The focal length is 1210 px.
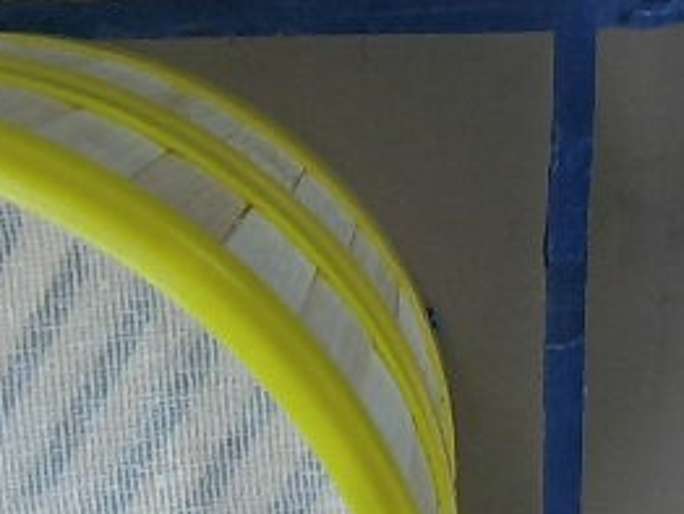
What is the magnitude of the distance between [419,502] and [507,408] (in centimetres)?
11.7

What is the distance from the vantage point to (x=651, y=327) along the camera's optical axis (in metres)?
0.304

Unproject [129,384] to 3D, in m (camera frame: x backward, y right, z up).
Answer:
(-0.225, -0.039, -0.024)

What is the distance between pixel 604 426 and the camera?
1.023 feet

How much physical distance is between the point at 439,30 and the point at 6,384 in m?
0.132

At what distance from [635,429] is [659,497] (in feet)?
0.067

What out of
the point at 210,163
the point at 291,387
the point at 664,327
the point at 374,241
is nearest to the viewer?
the point at 291,387

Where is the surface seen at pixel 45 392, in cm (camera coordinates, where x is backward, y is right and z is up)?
(-22.6, -5.5, -2.5)

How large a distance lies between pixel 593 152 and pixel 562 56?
0.025 m

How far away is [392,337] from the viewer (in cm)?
24.0

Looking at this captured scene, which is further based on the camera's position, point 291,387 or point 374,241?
point 374,241

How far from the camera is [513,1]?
288 mm

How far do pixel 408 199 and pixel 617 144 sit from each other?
0.053 m

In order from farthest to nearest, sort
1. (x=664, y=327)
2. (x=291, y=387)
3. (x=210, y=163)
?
(x=664, y=327) → (x=210, y=163) → (x=291, y=387)

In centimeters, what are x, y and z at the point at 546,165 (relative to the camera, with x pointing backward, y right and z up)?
(-29.6, 5.0, 2.2)

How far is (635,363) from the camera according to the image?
1.007 feet

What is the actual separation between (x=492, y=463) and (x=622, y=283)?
0.059m

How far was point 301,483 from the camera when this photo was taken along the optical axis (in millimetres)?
226

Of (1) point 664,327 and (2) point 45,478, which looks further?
(1) point 664,327

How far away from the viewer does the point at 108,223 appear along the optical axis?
0.178 metres

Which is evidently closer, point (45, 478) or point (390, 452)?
point (390, 452)

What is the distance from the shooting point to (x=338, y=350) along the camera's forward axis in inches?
7.72

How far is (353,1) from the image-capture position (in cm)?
29.1
